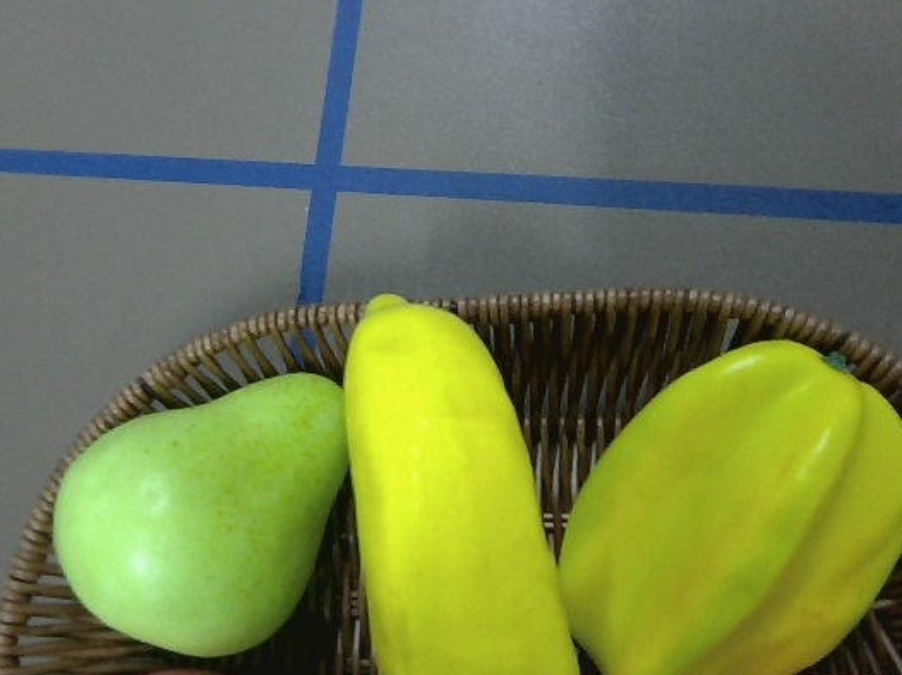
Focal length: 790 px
Input: How far would I have to move to get from the green pear located at (192, 523) to the ridged yellow-green star fruit located at (739, 523) in a straight line, in centimeters?
Output: Estimated: 13.4 centimeters.
Input: Quick check: width of the green pear located at (192, 523), in centimeters?
Output: It's about 7.7 centimeters across.
